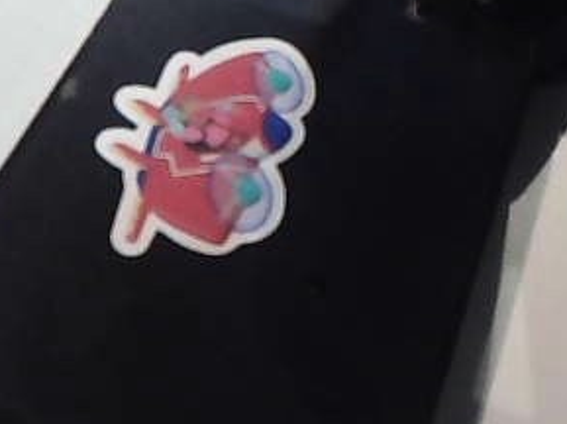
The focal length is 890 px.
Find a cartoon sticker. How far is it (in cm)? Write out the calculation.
Position in the image: (220, 122)
Edge pixels: (114, 166), (302, 135)
Apparent size = √((302 - 114)² + (166 - 135)²) = 191 px
True size ≈ 3.4 cm
Distance = focal length · true size / apparent size = 890 · 3.4 / 191 = 15.8 cm
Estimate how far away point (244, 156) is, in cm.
15.4
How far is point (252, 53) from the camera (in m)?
0.16
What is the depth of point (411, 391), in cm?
14.2
